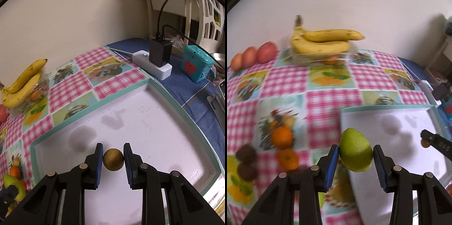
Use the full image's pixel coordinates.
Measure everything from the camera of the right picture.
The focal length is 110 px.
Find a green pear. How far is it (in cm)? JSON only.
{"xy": [355, 149], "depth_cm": 10.7}
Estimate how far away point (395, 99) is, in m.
0.282
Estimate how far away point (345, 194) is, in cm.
15.4
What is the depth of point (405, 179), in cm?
5.9
